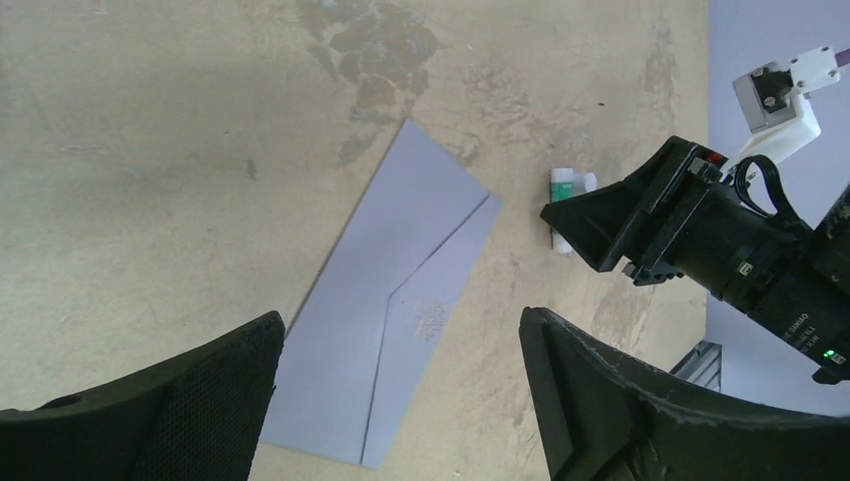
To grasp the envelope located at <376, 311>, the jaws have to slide left.
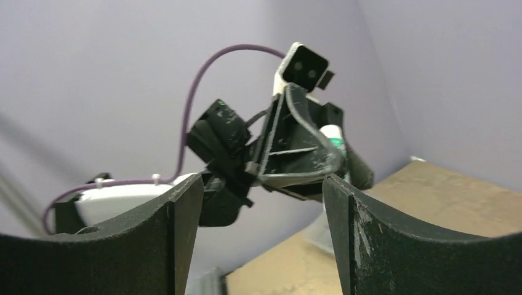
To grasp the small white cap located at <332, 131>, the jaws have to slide right.
